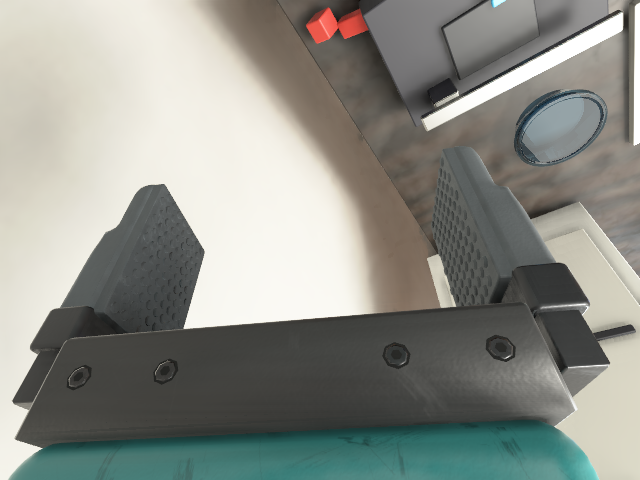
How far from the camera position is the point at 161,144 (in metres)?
0.351

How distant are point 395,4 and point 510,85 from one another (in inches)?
5.34

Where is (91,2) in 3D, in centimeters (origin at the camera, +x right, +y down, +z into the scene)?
(-22.8, -23.7, 34.4)

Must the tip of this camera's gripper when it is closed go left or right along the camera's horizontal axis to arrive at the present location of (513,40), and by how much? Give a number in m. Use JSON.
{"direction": "right", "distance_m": 0.196}

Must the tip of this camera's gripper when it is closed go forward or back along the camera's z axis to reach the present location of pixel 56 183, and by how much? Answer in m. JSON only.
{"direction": "forward", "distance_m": 0.114}

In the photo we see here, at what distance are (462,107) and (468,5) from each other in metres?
0.090

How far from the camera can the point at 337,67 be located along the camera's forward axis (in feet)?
1.352

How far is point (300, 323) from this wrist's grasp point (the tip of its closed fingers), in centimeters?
6.9

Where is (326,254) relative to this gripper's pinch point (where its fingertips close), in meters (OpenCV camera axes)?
(0.016, 0.038, 0.464)

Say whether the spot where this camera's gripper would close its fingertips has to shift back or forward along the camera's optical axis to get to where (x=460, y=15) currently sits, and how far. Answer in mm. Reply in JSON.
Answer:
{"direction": "forward", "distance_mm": 197}

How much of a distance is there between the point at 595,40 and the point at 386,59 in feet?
0.605

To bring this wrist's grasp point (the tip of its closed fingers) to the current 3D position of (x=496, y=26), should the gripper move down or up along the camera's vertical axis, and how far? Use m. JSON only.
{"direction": "up", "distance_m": 0.193}

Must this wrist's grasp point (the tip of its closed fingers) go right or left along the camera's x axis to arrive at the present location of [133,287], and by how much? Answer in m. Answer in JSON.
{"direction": "left", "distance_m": 0.048}

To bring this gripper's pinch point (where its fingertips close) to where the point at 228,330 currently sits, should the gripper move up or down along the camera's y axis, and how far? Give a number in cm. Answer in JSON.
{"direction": "down", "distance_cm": 3.1}

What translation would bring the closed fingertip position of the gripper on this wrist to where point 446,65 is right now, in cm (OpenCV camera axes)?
(13.8, -17.2, 23.3)

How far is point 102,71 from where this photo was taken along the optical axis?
0.322m

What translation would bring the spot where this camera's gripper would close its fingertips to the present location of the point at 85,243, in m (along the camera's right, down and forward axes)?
(-0.162, 0.015, 0.115)

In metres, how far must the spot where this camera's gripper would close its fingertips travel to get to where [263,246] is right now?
0.315

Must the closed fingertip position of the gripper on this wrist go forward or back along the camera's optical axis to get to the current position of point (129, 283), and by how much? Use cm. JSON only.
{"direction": "back", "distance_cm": 3.4}

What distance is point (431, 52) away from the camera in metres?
0.354
